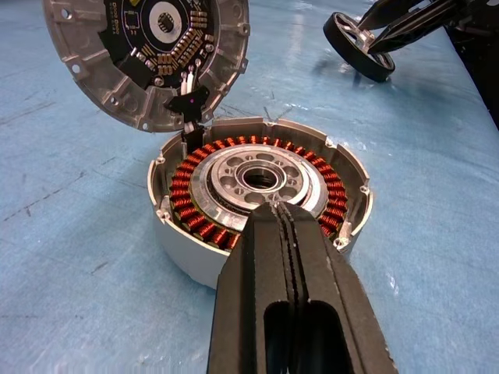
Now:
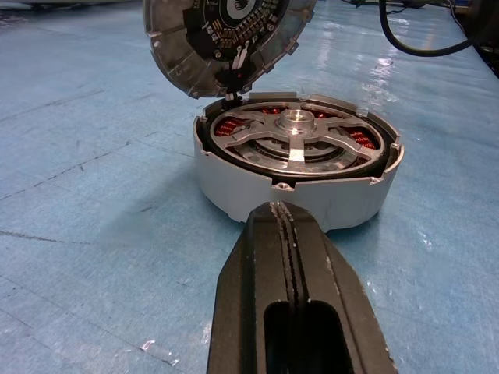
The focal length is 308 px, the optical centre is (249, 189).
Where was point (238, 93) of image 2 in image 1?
[198, 122]
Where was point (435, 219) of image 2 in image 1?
[403, 256]
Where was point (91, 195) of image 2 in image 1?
[40, 250]
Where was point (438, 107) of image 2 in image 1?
[410, 111]
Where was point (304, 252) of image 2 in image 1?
on the gripper
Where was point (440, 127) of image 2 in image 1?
[411, 138]
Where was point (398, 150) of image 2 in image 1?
[367, 196]
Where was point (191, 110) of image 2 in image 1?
hidden
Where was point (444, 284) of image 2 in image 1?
[409, 339]
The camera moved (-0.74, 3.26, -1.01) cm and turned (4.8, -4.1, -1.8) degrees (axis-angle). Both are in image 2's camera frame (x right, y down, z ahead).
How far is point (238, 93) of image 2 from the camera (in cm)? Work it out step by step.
Match in image 1: (198, 122)
Lens distortion: small
Corrected for the turn = (198, 122) rotated by (-4.8, 4.1, 1.8) degrees = (223, 148)
Parallax in y = 148 - 93 = 55 px
Pixels from centre = 148 - 189 = -41 px
Depth = (focal length · move down - pixels from centre · move ahead) / parallax = (308 · 3.26 - (-41) · (-1.01)) / 55 = (1004.08 - 41.41) / 55 = 962.67 / 55 = 17.5 cm
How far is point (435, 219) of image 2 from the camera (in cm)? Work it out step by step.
Match in image 1: (403, 256)
Lens distortion: small
Corrected for the turn = (403, 256) rotated by (-4.8, 4.1, 1.8) degrees = (433, 292)
Parallax in y = 292 - 219 = 73 px
Pixels from centre = 292 - 189 = 103 px
Depth = (focal length · move down - pixels from centre · move ahead) / parallax = (308 · 3.26 - 103 · (-1.01)) / 73 = (1004.08 - (-104.03)) / 73 = 1108.11 / 73 = 15.2 cm
